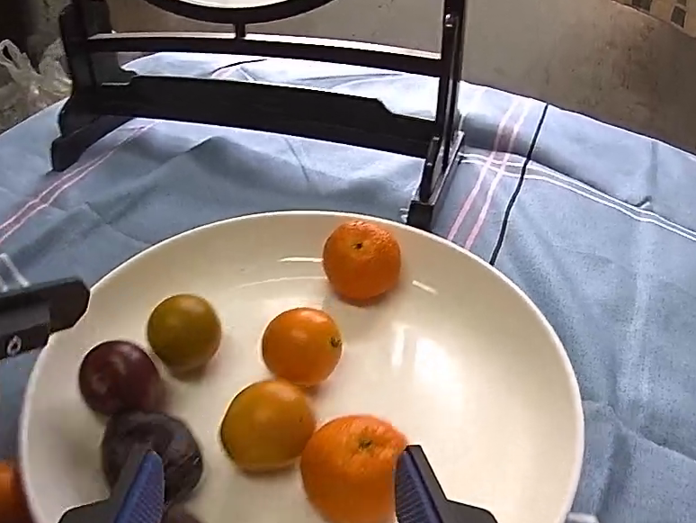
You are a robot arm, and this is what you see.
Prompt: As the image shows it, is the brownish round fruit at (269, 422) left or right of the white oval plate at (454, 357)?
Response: Left

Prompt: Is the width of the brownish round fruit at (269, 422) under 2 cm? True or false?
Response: False

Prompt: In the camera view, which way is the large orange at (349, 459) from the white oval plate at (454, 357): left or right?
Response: Left

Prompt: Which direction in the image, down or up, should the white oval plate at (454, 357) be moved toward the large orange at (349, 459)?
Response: Down

